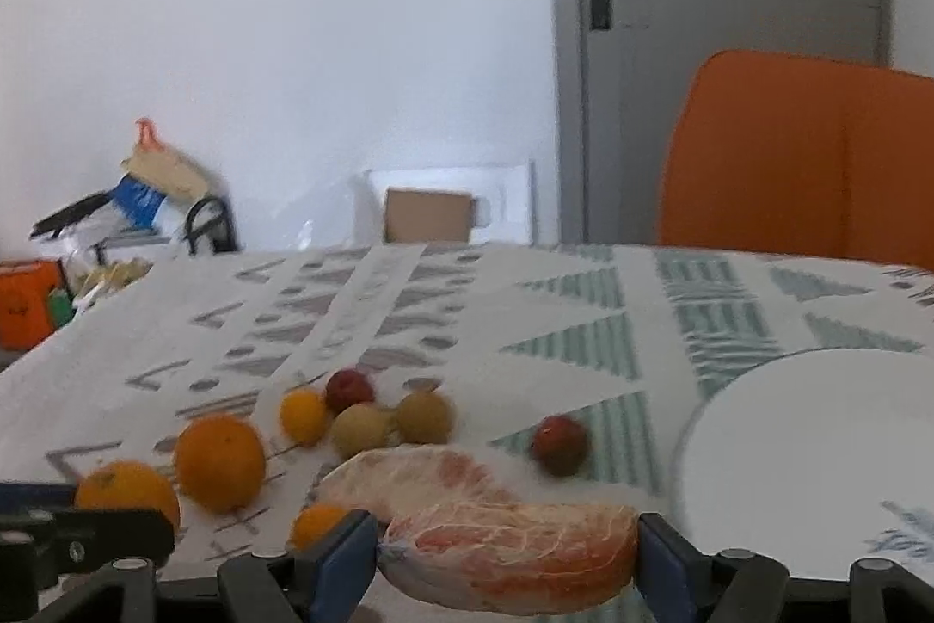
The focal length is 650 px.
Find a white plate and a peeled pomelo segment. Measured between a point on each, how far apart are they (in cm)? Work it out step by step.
White plate: pixel (830, 459), depth ≈ 24.1 cm
Peeled pomelo segment: pixel (524, 560), depth ≈ 11.7 cm
Offset in the image plane ≈ 13.0 cm
Depth offset = 24.1 - 11.7 = 12.4 cm
Distance = √(offset in the image plane² + depth offset²) = √(13.0² + 12.4²) = 18.0 cm
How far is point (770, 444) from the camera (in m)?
0.24
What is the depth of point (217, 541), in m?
0.23
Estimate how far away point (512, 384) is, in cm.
31.9
